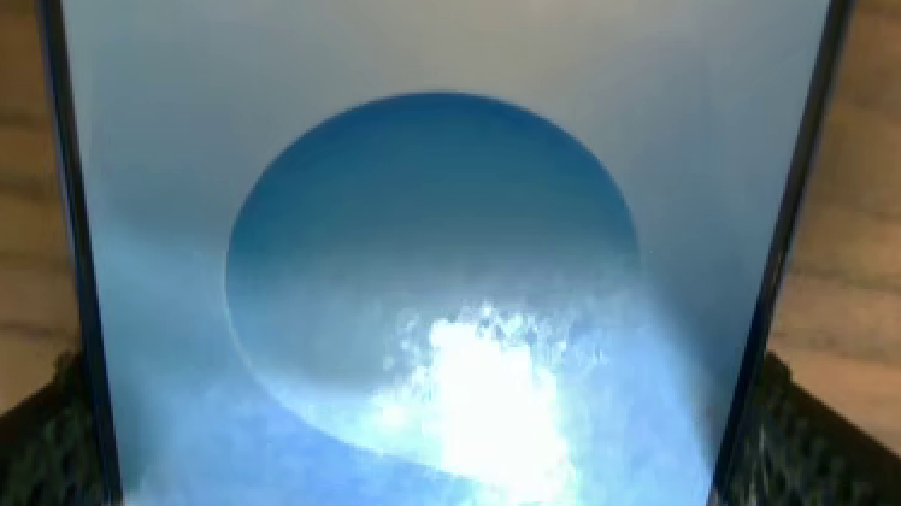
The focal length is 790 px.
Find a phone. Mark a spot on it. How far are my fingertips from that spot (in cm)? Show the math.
Where the fingertips would meet: pixel (420, 422), depth ≈ 9.5 cm
Phone: pixel (446, 3), depth ≈ 6.8 cm
Ahead = object depth − fingertip depth = 6.8 − 9.5 = -2.7 cm
Right of the fingertips ≈ 0.3 cm
Down from the fingertips ≈ -4.6 cm
Total distance = √(ahead² + right² + down²) = √((-2.7)² + 0.3² + (-4.6)²) = 5.3 cm
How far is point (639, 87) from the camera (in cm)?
7.1
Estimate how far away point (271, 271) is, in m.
0.08
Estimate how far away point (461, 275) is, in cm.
7.8
